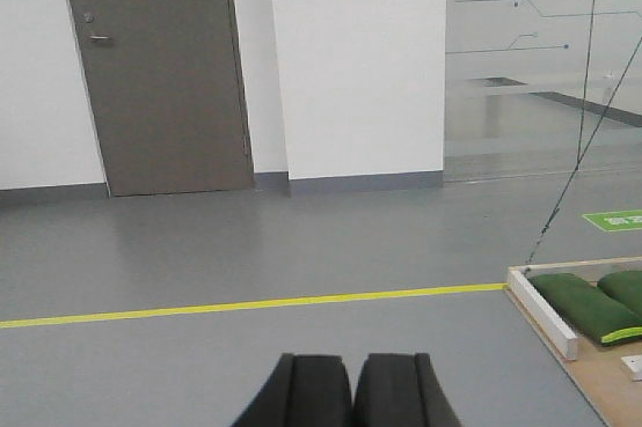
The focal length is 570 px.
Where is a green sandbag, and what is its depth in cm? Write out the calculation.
Pixel: (593, 313)
Endpoints: (535, 277), (634, 339)
Size in pixels = sqrt((634 - 535)^2 + (339 - 277)^2) = 117 px
Actual size ≈ 40.1 cm
Depth = focal length * actual size / size in pixels = 570 * 40.1 / 117 = 195.4 cm
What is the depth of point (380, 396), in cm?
11.0
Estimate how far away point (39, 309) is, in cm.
220.6
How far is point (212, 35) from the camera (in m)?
3.305
